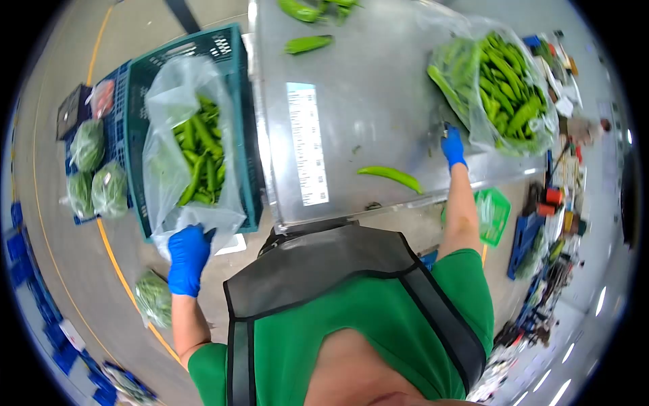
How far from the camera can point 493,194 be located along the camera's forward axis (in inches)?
54.09

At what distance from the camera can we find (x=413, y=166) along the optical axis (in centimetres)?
56.2

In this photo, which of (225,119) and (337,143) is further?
(337,143)

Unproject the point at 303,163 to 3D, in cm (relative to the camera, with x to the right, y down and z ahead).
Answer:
(-4.1, -9.0, 50.1)

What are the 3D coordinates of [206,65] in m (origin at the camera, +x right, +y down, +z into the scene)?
(-0.223, -0.264, 0.296)

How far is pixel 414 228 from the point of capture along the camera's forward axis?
60.51 inches

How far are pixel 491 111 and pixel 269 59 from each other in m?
0.59

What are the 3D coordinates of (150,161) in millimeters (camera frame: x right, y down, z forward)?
(-495, -114, 447)

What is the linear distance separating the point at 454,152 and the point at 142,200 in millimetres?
915

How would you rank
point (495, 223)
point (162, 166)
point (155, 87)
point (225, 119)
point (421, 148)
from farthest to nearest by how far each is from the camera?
point (495, 223) > point (421, 148) > point (162, 166) > point (225, 119) > point (155, 87)

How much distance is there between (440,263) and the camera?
27.9 cm

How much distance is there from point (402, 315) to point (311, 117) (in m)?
0.46

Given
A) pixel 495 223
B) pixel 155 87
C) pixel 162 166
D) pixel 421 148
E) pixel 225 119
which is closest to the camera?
pixel 155 87

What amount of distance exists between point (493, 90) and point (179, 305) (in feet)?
2.75

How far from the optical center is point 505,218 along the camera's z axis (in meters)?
1.44

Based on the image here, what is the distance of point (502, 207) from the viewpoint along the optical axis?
1428 millimetres

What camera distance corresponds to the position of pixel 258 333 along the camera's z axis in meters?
0.20

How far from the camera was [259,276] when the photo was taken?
0.874 feet

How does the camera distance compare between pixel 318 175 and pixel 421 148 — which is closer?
pixel 318 175

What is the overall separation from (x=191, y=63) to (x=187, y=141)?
0.32m

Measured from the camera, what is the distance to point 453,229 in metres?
0.36

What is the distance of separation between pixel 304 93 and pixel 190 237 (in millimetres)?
407

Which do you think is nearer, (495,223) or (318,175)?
(318,175)
